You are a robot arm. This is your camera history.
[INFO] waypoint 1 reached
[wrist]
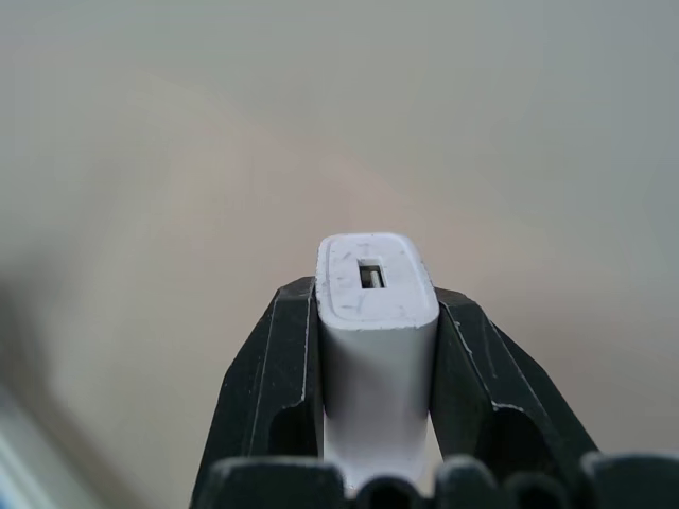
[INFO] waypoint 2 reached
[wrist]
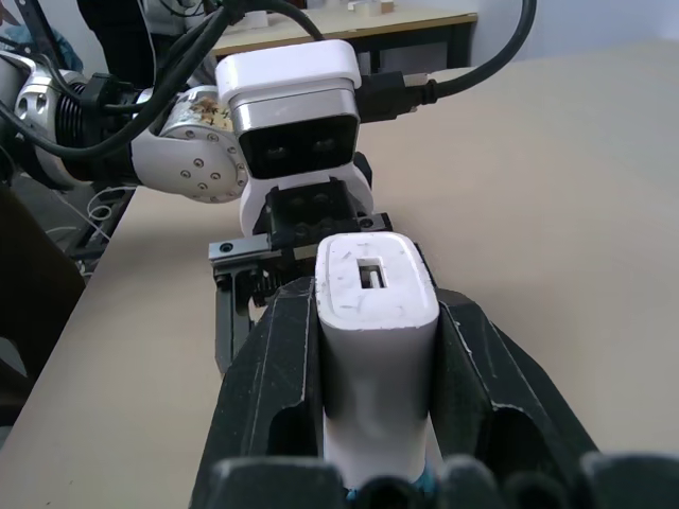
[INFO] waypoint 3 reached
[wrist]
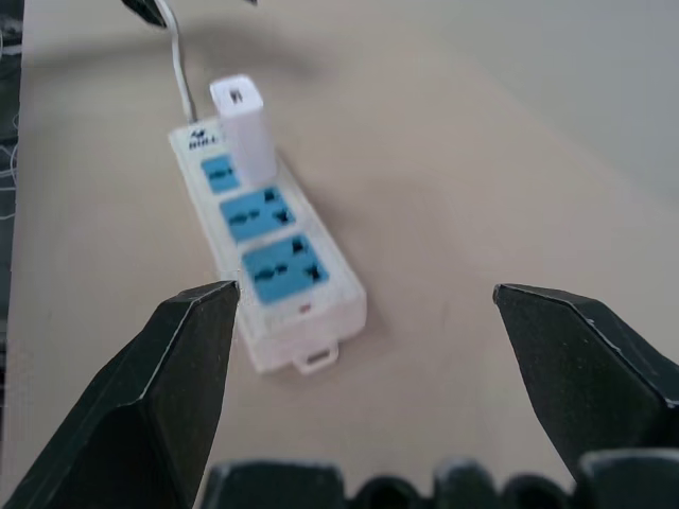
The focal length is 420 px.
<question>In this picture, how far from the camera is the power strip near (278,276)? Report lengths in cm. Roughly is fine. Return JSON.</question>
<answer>{"value_cm": 19}</answer>
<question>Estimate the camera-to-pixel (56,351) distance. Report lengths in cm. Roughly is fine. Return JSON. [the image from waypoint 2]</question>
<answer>{"value_cm": 25}</answer>
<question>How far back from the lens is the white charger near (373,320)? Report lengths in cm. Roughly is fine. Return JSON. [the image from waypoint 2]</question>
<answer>{"value_cm": 7}</answer>
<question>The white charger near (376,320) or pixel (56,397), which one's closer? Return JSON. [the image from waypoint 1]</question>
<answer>{"value": "white charger near (376,320)"}</answer>
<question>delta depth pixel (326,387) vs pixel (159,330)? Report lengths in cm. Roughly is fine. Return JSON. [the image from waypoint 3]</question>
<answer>{"value_cm": 11}</answer>
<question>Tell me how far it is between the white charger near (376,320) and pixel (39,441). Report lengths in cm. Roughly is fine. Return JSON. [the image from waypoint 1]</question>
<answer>{"value_cm": 24}</answer>
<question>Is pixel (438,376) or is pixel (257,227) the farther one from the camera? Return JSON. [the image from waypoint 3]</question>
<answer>{"value": "pixel (257,227)"}</answer>
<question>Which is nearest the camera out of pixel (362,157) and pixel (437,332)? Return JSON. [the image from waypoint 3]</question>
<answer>{"value": "pixel (437,332)"}</answer>
